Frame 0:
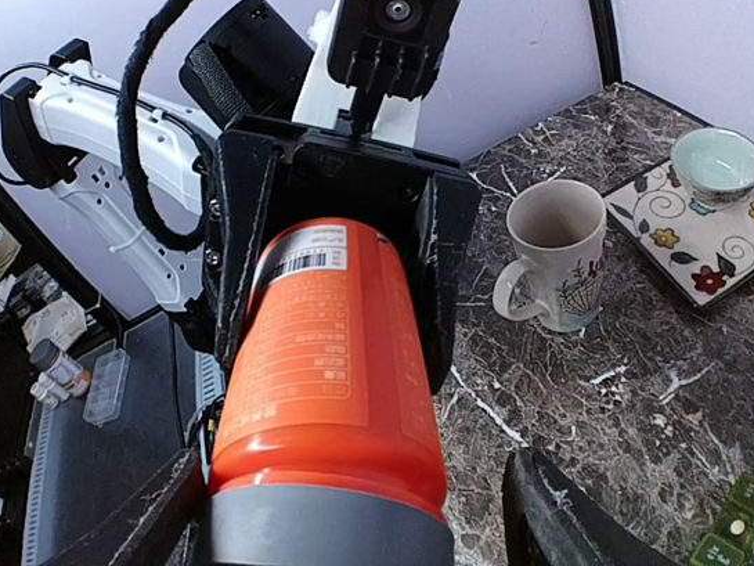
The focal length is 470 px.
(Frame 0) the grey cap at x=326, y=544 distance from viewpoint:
6 cm
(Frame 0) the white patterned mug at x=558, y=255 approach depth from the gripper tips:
26 cm
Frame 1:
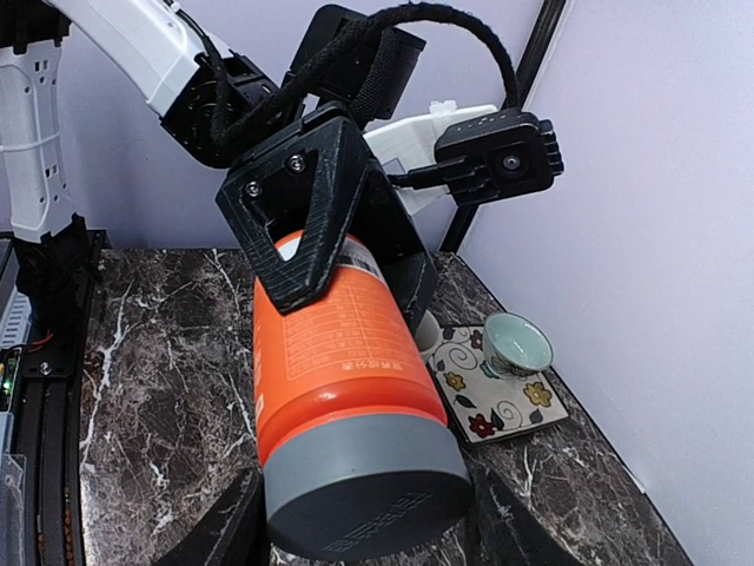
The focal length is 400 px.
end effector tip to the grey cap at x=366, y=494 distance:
2 cm
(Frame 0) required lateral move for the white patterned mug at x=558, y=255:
right
